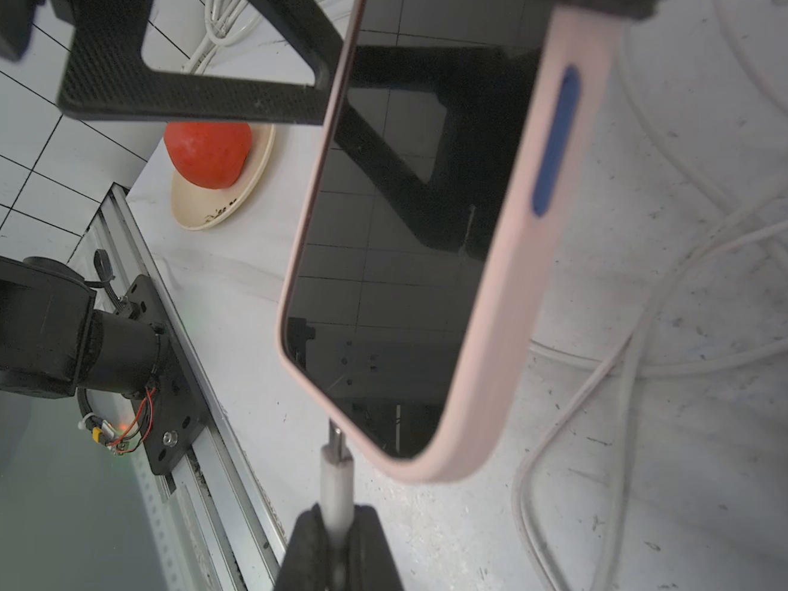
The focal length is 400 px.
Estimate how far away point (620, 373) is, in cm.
17.8
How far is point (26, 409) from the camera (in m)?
0.53
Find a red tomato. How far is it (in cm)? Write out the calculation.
Pixel: (206, 148)
Edges: (169, 154), (246, 156)
Apparent size = √((246 − 169)² + (156 − 154)²) = 77 px
Actual size ≈ 6.7 cm
Depth = focal length × actual size / apparent size = 400 × 6.7 / 77 = 34.8 cm
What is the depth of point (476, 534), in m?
0.19
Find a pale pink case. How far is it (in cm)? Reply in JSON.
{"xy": [582, 39], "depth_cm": 5.2}
